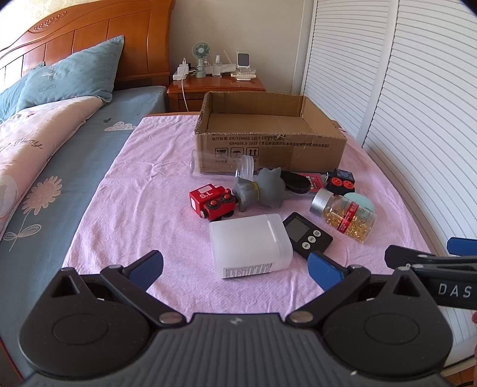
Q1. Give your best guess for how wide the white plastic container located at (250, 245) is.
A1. 0.083m.

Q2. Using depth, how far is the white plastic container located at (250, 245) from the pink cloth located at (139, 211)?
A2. 0.179m.

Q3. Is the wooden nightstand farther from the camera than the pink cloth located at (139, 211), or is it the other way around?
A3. The wooden nightstand.

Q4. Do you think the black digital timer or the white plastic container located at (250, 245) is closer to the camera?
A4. The white plastic container.

